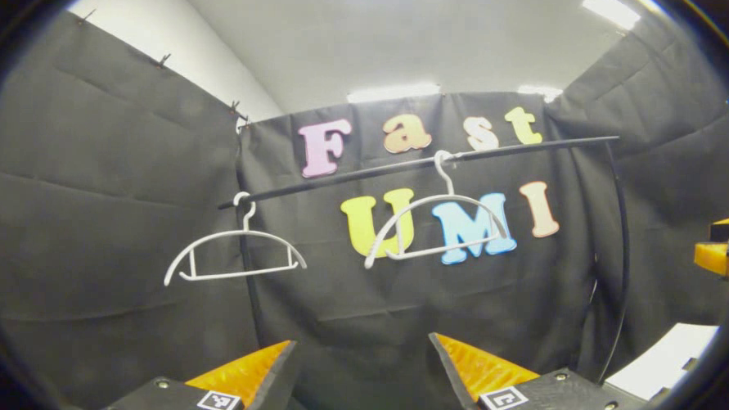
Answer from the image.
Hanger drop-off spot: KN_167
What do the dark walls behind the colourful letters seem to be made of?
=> They seem to be made of black fabric.
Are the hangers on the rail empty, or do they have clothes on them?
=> They are empty
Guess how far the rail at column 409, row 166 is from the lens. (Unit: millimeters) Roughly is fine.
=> 507
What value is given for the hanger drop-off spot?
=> KN_167
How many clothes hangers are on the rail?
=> Two
